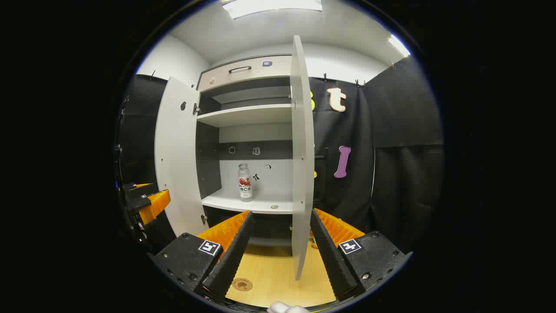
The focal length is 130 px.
**Question:** does the camera sit more than 100 centimetres from the bottle seen at (245, 182)
**Answer:** no

**Question:** does the camera sit more than 20 centimetres from pixel (174, 125)
**Answer:** yes

**Question:** does the camera sit more than 170 centimetres from pixel (370, 103)
**Answer:** no

**Question:** does the camera sit more than 9 centimetres from pixel (308, 96)
**Answer:** yes

**Question:** does the camera sit more than 70 centimetres from pixel (362, 224)
**Answer:** yes

